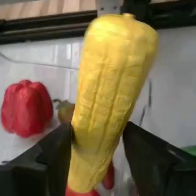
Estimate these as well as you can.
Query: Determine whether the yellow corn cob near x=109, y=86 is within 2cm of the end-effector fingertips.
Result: Nope
